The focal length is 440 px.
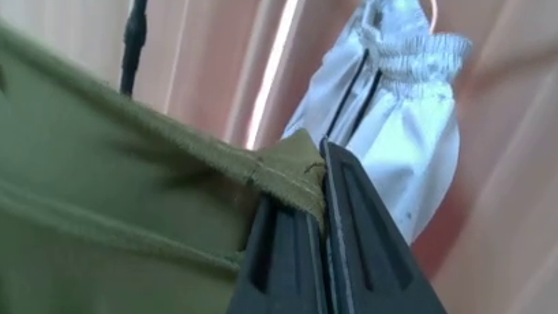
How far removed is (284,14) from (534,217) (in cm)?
42.8

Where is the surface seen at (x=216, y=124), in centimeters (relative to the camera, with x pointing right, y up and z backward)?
(-11.0, 5.5, -78.6)

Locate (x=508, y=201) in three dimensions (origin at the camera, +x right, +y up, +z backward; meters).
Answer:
(0.271, -0.053, -0.521)

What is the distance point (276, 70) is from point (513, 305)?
0.46 metres

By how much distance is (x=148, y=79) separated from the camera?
88.0 cm

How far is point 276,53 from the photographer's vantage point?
2.267 ft

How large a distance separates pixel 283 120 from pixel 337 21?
0.626 feet

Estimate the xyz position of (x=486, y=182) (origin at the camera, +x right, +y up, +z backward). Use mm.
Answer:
(250, -31, -533)

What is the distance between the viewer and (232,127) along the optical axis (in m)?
0.77

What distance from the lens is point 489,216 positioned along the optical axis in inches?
21.21

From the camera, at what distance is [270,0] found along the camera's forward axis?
0.66 m

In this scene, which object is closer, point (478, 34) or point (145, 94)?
point (478, 34)

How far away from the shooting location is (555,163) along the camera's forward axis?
1.582 feet

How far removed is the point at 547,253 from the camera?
0.51 meters

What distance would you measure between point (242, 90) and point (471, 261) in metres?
0.42

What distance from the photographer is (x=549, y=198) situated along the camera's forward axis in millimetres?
493

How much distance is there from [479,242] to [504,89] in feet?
0.62

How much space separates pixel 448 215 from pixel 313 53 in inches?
11.64

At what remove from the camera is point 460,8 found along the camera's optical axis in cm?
50.8
